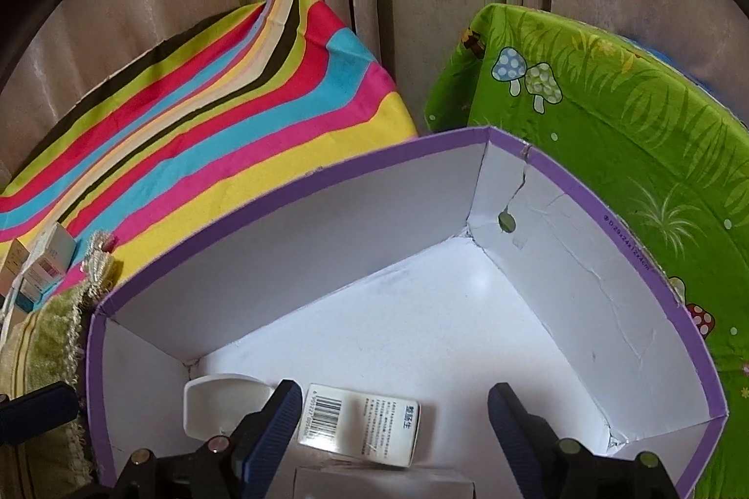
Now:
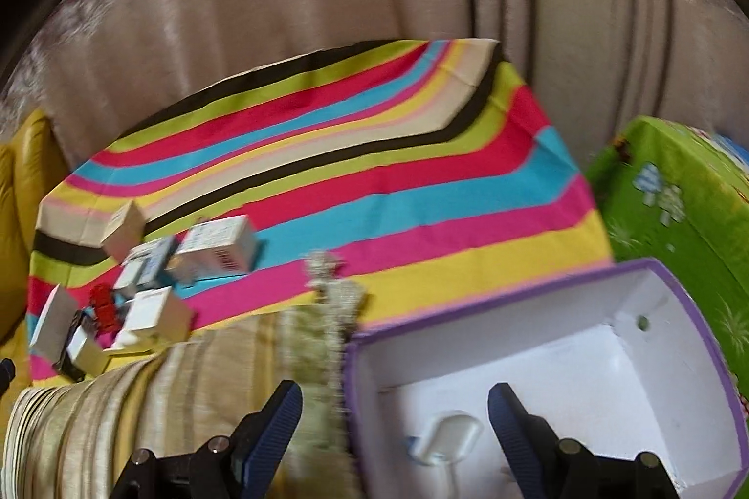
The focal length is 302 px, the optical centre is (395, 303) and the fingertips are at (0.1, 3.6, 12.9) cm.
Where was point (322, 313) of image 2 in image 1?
[75, 290]
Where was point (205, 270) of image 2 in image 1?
[44, 283]
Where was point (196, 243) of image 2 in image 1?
[30, 261]
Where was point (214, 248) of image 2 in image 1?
[36, 261]
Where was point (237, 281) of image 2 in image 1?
[60, 284]
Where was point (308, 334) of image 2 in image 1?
[55, 314]
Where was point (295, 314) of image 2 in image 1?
[53, 299]
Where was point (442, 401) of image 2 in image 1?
[241, 366]
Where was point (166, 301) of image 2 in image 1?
[11, 320]
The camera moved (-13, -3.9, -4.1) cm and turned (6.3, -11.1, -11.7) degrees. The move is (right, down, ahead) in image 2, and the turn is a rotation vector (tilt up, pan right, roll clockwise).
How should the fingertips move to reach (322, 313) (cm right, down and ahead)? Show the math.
Match in image 1: (75, 290)
Lens distortion: too large to triangulate
Depth ≈ 18.8 cm
Right of the camera ≈ -4.7 cm
Down from the camera ≈ 0.6 cm
From the fingertips = (right, down, depth) - fingertips = (-4.7, 0.6, 18.8) - (0.1, 3.6, 12.9) = (-4.8, -3.0, 5.9) cm
Would the fingertips close on that exact spot? no
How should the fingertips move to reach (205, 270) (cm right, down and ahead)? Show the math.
Match in image 1: (44, 283)
Lens distortion: too large to triangulate
Depth ≈ 24.1 cm
Right of the camera ≈ -18.0 cm
Down from the camera ≈ -3.1 cm
From the fingertips = (right, down, depth) - fingertips = (-18.0, -3.1, 24.1) - (0.1, 3.6, 12.9) = (-18.1, -6.7, 11.2) cm
Would the fingertips close on that exact spot? no
